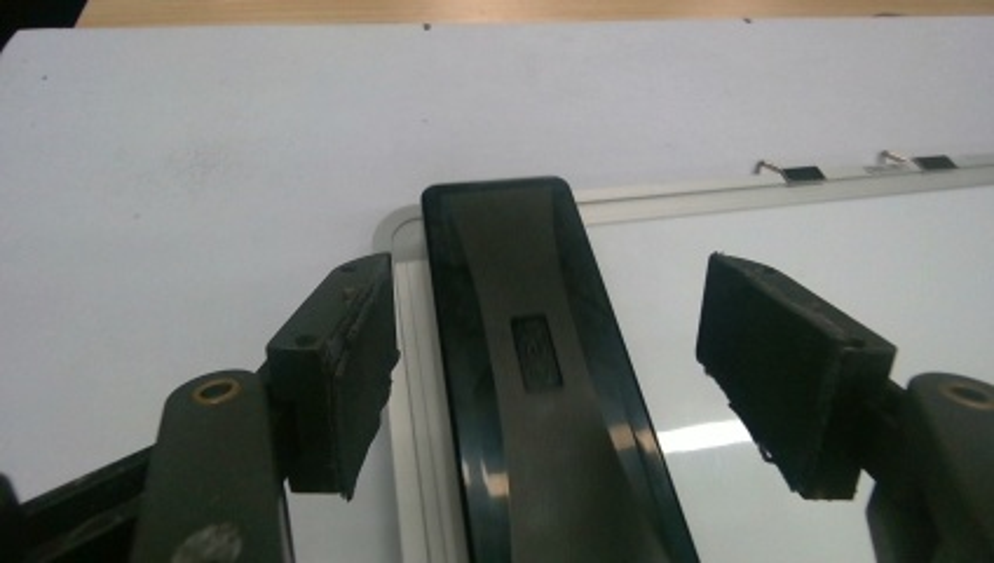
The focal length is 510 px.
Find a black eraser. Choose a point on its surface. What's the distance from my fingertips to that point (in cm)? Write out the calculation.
Where the fingertips would meet: pixel (542, 290), depth ~ 11.2 cm
Black eraser: pixel (533, 362), depth ~ 13.2 cm
Forward = object depth - fingertip depth = 13.2 - 11.2 = 2.0 cm
Right of the fingertips ~ -0.1 cm
Down from the fingertips ~ 1.9 cm
Distance = sqrt(forward**2 + right**2 + down**2) = sqrt(2.0**2 + (-0.1)**2 + 1.9**2) = 2.8 cm
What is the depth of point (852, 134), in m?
0.26
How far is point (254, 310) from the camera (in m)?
0.18
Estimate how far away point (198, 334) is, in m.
0.17
